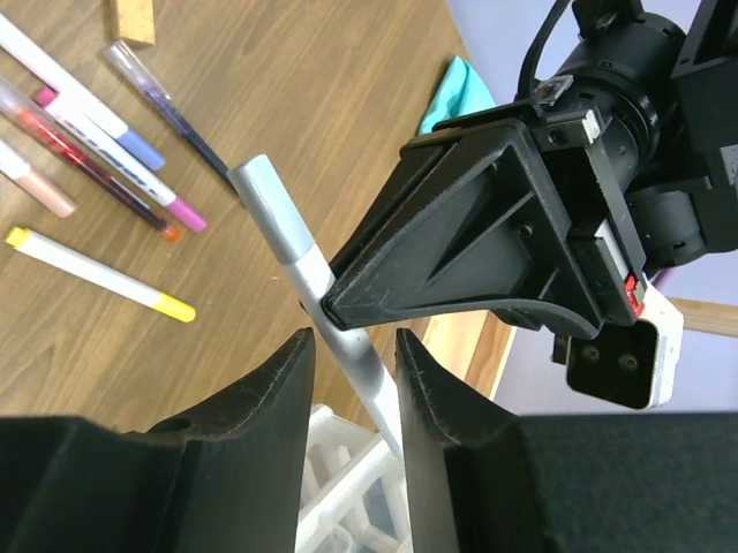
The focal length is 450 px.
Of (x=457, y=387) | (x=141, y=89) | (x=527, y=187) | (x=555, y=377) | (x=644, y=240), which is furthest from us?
(x=555, y=377)

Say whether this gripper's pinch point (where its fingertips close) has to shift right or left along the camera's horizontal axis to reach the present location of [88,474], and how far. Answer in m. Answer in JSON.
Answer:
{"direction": "left", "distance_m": 0.017}

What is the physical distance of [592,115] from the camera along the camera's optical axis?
13.8 cm

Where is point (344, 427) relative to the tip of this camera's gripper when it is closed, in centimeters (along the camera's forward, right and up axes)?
(19.6, -1.5, -9.4)

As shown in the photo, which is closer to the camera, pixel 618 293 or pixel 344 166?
pixel 618 293

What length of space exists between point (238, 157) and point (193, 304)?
4.74 inches

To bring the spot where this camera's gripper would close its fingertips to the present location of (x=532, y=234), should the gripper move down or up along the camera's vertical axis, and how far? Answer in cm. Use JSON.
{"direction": "up", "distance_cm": 3.6}

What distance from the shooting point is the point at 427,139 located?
178 millimetres

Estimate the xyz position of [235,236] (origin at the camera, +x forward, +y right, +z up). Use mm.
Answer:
(364, -110, 34)

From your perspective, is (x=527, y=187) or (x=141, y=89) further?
(x=141, y=89)

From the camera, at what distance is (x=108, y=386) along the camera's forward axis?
304mm

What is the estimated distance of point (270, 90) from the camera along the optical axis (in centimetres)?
37.0

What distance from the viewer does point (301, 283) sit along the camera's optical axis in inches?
5.17

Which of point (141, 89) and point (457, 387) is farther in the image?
point (141, 89)

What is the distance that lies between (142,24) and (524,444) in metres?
0.337

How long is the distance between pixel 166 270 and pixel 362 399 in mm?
230

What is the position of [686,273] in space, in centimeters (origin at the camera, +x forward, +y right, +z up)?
(65.0, 45.7, 0.8)

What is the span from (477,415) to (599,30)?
216 mm

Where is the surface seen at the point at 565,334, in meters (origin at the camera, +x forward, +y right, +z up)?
(0.197, 0.084, -0.024)

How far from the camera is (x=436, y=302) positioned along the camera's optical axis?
15.5 centimetres

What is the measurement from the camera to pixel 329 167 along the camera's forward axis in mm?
432

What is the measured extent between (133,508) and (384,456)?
0.287 metres

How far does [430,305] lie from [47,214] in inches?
9.60

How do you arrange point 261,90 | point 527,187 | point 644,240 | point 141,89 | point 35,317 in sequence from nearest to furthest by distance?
point 527,187 → point 644,240 → point 35,317 → point 141,89 → point 261,90

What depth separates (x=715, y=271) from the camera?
2.073 ft

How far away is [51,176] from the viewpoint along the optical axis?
26.4 cm

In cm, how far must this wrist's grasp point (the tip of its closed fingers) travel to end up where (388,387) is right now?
2.0
